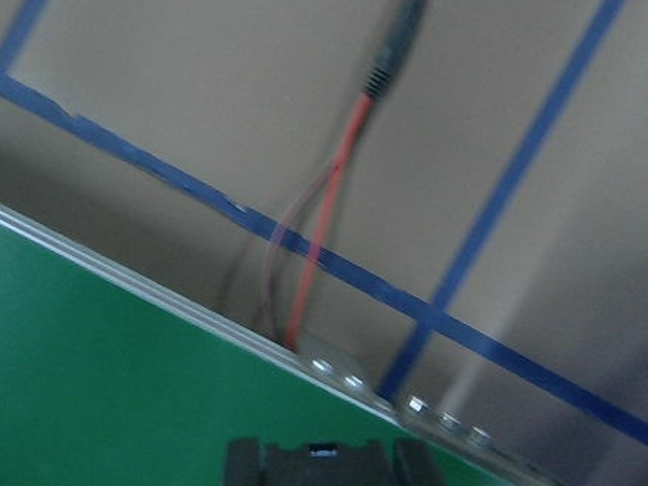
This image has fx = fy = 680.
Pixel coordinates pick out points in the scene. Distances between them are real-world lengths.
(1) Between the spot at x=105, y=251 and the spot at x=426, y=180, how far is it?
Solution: Approximately 154 mm
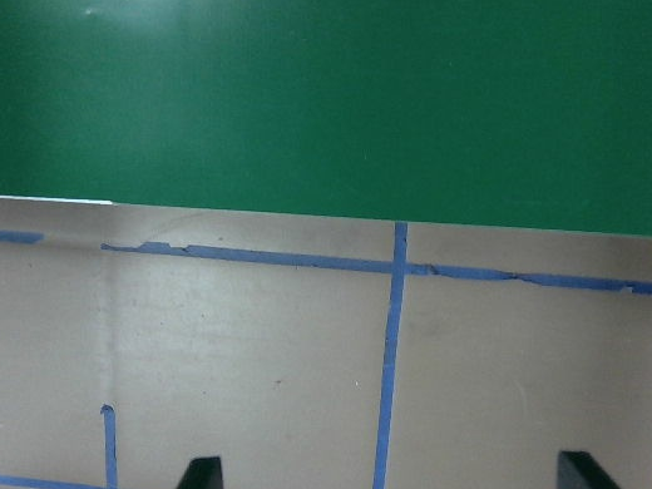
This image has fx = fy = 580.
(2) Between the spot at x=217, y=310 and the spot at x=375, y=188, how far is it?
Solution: Approximately 190 mm
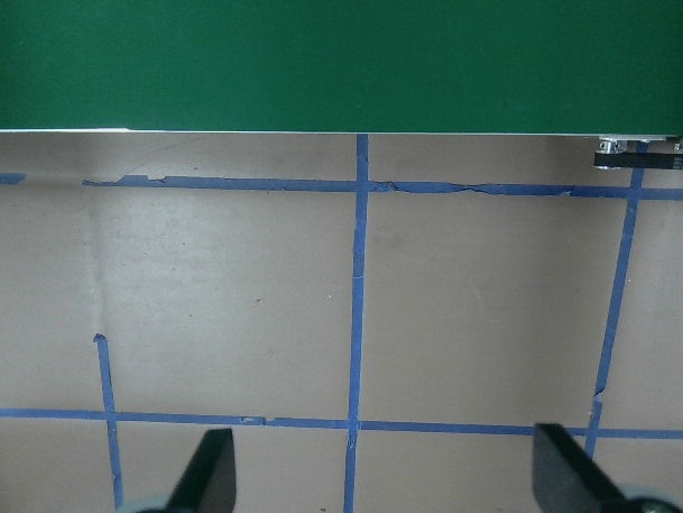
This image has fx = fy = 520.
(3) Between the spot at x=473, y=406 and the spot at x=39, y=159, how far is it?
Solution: Approximately 461 mm
